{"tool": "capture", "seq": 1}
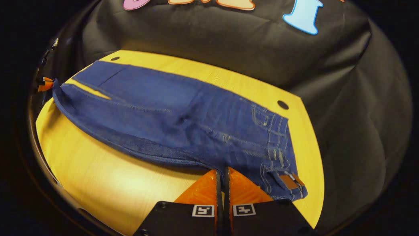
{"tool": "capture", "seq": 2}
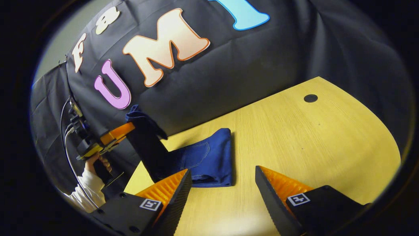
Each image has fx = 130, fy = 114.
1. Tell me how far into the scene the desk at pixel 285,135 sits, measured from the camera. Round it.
33 centimeters.
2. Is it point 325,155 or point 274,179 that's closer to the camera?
It looks like point 274,179 is nearer.
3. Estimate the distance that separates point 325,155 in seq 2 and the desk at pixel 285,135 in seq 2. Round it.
approx 14 centimeters
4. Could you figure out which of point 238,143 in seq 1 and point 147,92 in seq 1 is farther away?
Point 147,92 in seq 1 sits farther back.
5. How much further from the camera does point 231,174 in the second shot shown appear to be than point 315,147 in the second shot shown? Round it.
Depth difference is 9 centimeters.
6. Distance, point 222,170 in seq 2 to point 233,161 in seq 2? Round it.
I get 6 centimeters.
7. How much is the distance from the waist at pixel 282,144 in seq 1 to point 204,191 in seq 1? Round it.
~28 centimeters
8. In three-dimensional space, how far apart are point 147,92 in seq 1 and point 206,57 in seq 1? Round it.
About 33 centimeters.
